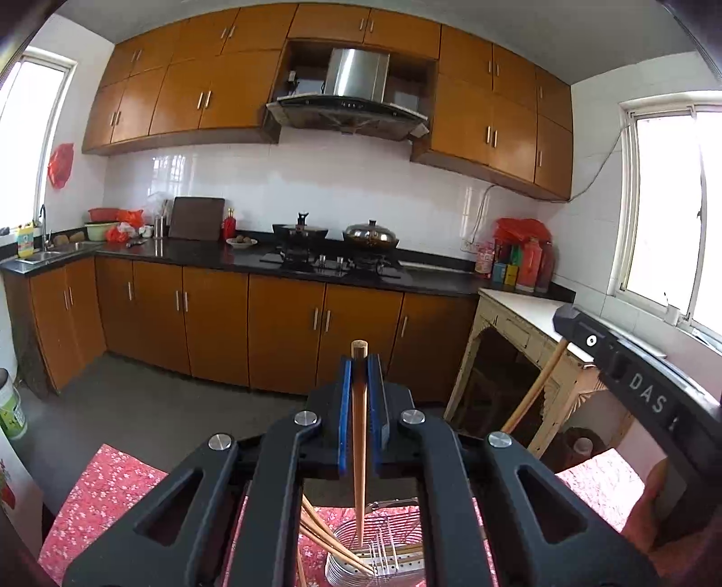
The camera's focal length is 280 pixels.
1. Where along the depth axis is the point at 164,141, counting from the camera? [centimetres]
Estimated at 128.9 centimetres.
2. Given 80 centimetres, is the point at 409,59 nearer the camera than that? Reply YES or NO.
NO
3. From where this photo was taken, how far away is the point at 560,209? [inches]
Roughly 61.5 inches.
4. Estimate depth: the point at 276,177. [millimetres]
1623 millimetres or so.
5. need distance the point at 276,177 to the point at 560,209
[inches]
Just about 78.1 inches.
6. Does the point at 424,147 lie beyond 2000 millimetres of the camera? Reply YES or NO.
NO
